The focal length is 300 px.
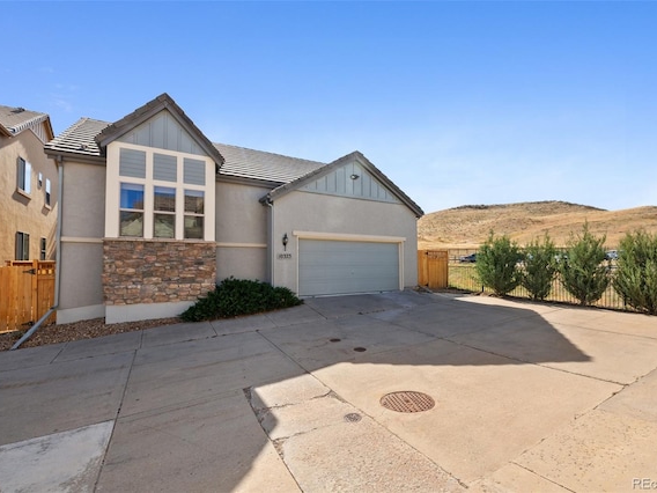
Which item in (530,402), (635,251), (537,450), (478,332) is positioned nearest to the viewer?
(537,450)

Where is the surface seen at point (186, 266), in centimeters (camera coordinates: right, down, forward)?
(-426, 61, 928)

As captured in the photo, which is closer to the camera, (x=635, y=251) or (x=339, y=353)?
(x=339, y=353)

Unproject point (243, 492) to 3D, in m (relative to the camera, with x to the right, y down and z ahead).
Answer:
(-0.68, 1.98, 2.46)

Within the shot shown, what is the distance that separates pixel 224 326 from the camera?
26.5 ft

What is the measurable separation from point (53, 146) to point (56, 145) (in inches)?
5.7

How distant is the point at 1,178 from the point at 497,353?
699 inches

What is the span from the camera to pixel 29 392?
4.76 meters

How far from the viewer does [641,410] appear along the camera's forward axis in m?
3.41

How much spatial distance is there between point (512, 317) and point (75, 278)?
12.5 meters

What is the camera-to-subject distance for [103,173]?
9.27 m

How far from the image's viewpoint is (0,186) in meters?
12.0

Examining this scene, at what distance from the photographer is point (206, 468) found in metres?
2.80

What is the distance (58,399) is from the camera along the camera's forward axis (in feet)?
14.6

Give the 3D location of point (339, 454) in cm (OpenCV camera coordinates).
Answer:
(11, 198, 289)

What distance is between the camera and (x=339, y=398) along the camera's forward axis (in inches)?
159

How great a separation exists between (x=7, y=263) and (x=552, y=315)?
60.2ft

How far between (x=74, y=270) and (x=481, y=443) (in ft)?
34.8

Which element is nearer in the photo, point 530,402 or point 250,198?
point 530,402

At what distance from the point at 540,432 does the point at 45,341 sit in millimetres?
10004

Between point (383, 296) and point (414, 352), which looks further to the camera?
point (383, 296)

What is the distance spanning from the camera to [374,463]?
2.74 metres

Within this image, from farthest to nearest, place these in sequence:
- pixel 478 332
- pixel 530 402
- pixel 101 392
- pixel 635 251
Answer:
pixel 635 251
pixel 478 332
pixel 101 392
pixel 530 402
